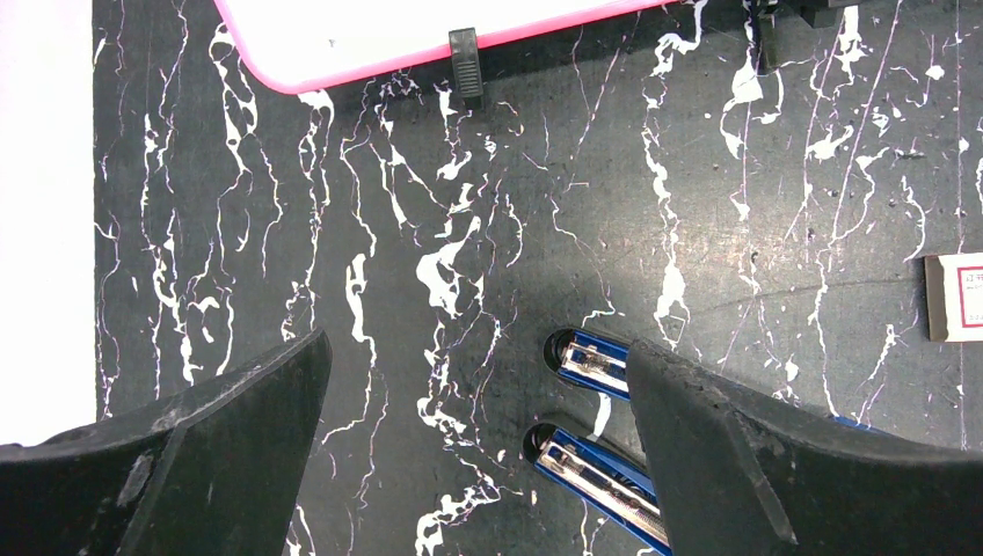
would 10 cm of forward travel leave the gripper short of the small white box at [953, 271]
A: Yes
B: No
B: No
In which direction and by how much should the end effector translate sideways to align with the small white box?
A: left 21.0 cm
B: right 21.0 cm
B: right 21.0 cm
